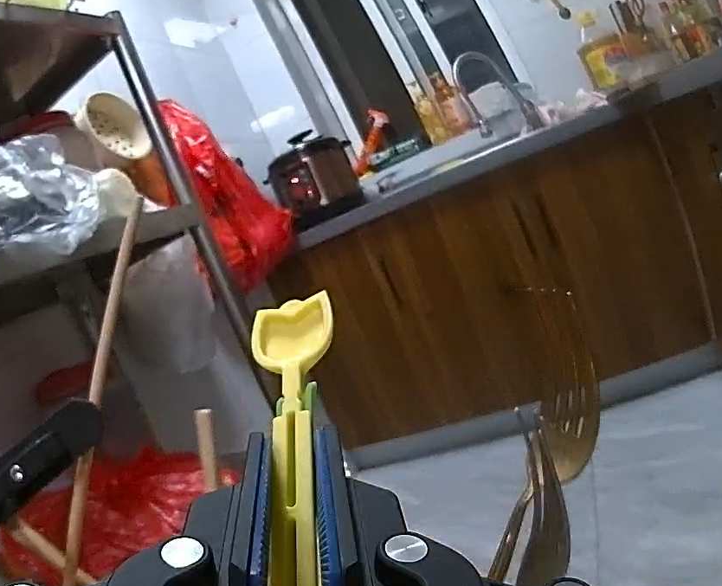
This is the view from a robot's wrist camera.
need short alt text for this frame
A gripper holds a yellow plastic utensil in a tilted view of a kitchen with a sink and a metal shelf.
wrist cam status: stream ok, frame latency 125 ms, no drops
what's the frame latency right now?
The frame latency is 125 ms.
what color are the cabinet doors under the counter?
The cabinet doors are brown.
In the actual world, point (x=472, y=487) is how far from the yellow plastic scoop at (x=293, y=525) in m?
About 1.38 m
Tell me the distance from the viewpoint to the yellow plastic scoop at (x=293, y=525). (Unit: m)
About 0.10 m
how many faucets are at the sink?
Just one.
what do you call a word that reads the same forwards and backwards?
A palindrome.
